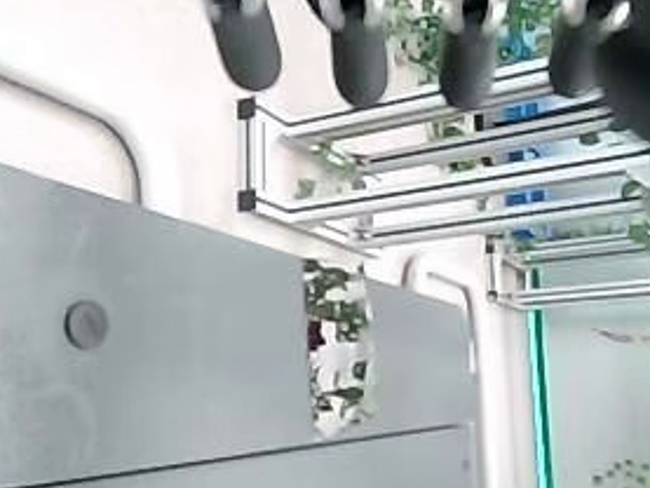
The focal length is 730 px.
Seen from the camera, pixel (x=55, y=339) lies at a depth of 36.0 cm.
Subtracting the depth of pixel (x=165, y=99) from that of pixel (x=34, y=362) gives -79.3 cm.
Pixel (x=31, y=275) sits 35.7 cm from the camera.
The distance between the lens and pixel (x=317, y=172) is 133.7 cm.
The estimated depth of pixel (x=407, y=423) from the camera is 65.4 cm.
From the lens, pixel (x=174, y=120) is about 114.6 cm away.
